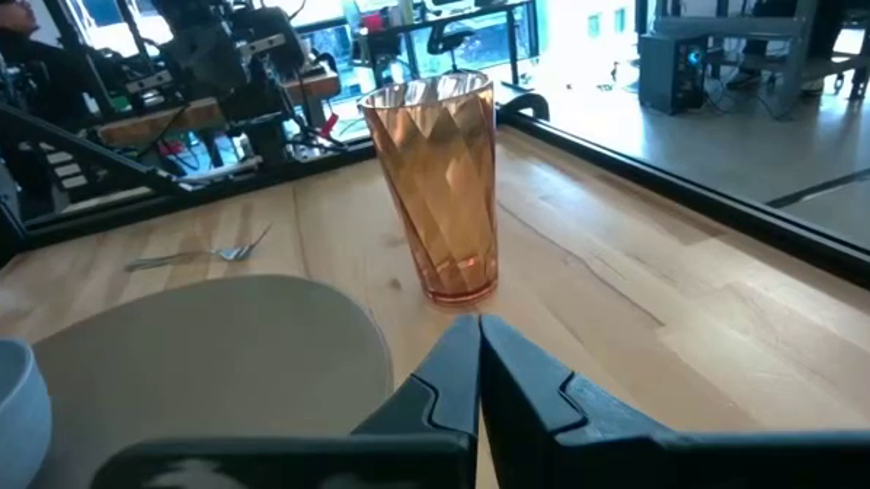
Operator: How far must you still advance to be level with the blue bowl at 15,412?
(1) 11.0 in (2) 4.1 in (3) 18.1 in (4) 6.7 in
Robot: 2
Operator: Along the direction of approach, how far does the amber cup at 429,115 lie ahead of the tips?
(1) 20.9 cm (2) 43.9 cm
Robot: 1
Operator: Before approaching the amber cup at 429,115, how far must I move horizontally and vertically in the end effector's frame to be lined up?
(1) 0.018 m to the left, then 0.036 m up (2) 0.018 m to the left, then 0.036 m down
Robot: 1
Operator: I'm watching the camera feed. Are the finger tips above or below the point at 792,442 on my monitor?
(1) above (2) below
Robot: 1
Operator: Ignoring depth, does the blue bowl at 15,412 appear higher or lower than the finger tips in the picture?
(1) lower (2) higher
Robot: 1
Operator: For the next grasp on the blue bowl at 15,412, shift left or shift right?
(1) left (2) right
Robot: 1
